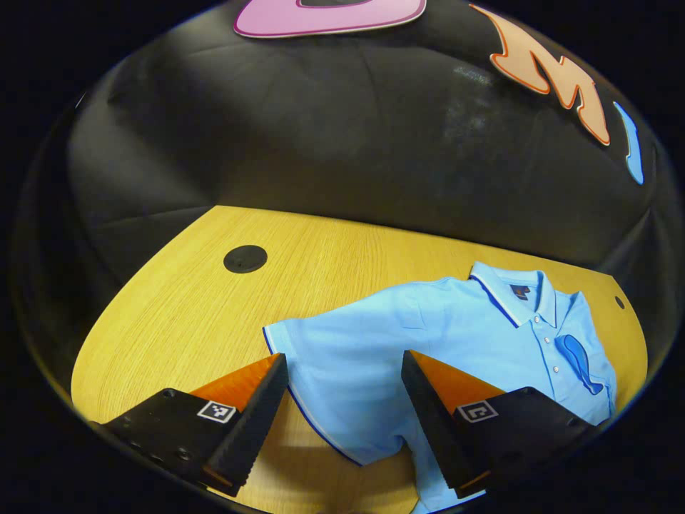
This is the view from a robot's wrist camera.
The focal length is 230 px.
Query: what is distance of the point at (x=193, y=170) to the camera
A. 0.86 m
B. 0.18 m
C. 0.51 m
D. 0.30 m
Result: D. 0.30 m
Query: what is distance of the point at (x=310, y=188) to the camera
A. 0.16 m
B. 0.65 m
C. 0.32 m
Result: C. 0.32 m
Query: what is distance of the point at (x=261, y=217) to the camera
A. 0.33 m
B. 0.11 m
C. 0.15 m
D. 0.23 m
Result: A. 0.33 m
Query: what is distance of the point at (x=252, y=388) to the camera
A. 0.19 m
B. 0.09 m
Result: B. 0.09 m
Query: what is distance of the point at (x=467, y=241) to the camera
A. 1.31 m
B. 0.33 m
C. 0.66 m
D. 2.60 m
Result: B. 0.33 m
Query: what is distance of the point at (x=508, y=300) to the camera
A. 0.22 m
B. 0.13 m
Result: A. 0.22 m
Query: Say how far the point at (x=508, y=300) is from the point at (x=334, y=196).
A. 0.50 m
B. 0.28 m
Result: B. 0.28 m
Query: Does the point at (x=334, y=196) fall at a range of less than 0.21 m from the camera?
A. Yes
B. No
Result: B. No
